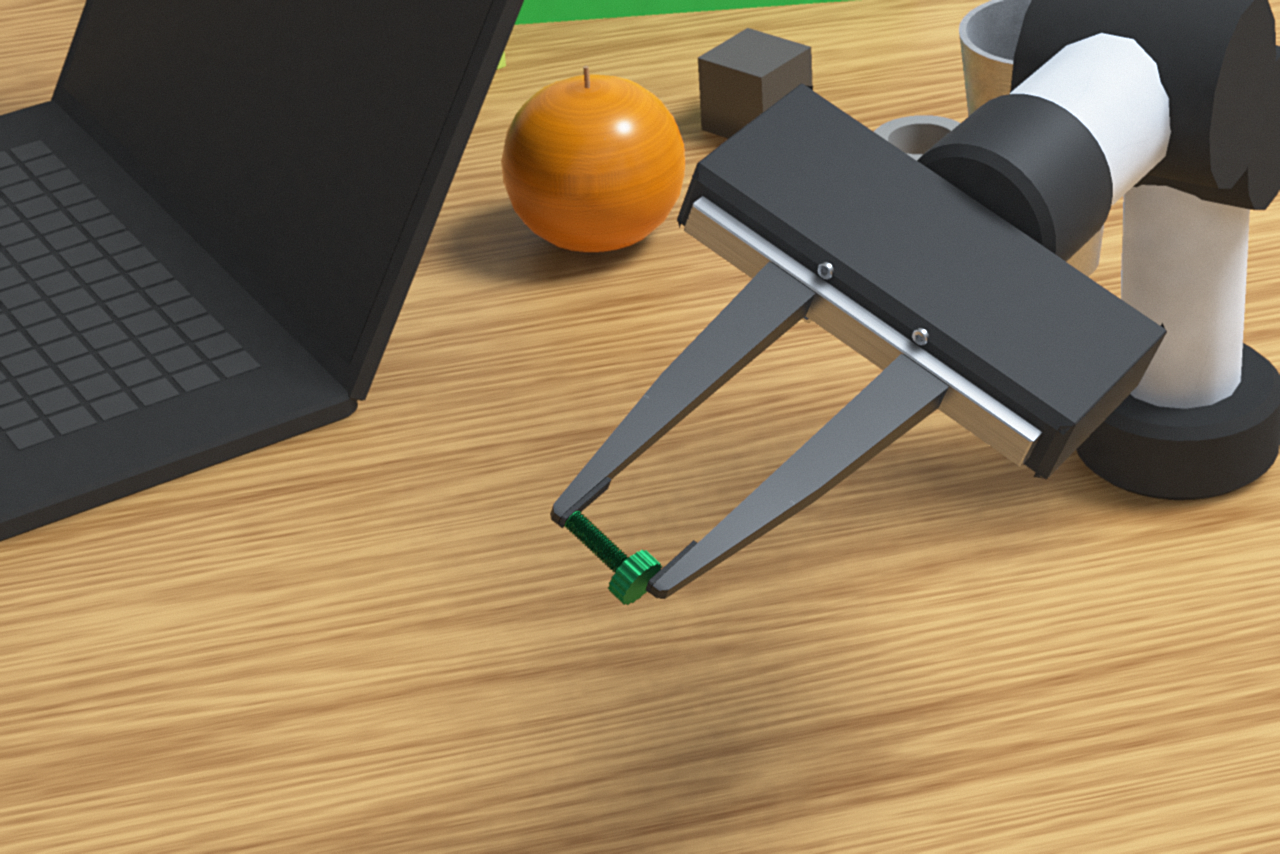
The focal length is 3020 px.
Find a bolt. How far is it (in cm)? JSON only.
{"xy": [625, 568], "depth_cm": 77.9}
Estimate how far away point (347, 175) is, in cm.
130.8
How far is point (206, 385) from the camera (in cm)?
129.4
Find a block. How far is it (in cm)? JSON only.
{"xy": [748, 78], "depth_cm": 145.4}
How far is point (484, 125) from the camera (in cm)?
151.0
